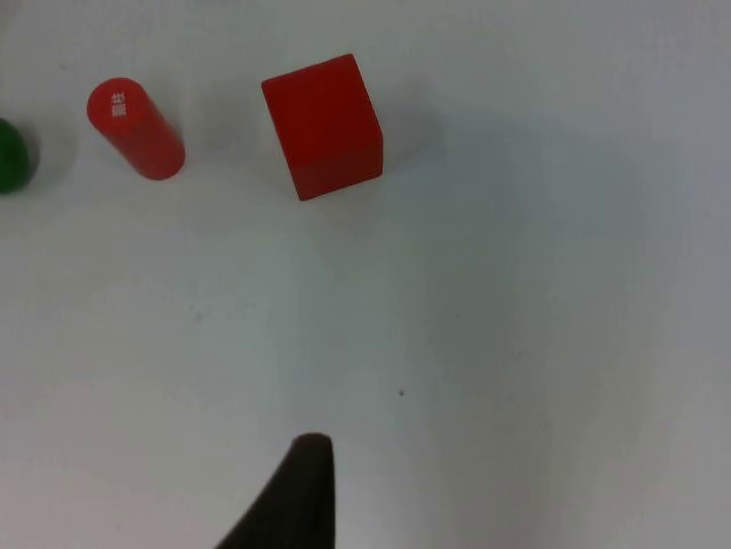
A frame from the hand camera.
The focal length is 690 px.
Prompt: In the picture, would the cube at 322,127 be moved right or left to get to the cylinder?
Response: left

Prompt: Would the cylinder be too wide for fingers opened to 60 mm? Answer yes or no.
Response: No

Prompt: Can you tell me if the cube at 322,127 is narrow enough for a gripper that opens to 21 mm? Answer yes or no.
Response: No

